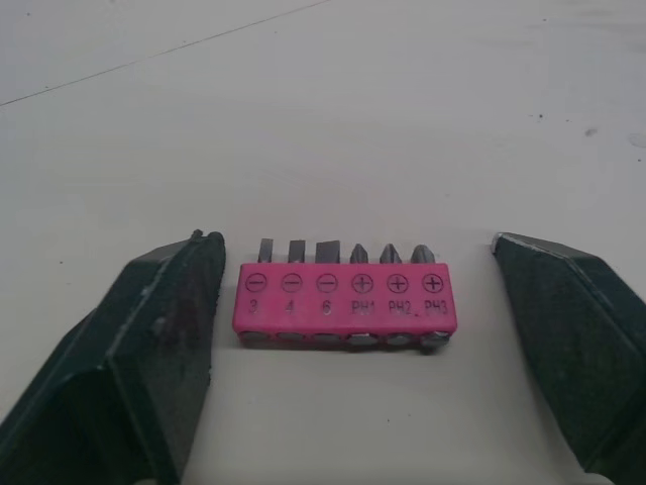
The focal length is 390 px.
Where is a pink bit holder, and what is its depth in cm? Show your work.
Location: (342, 305)
Endpoints: (237, 290), (452, 298)
Span in the image = sqrt((452 - 237)^2 + (298 - 290)^2) = 215 px
Actual span ≈ 4.8 cm
Distance = focal length * actual span / span in the image = 390 * 4.8 / 215 = 8.7 cm
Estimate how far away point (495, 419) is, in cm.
8.2
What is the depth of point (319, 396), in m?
0.084
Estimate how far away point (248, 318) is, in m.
0.084
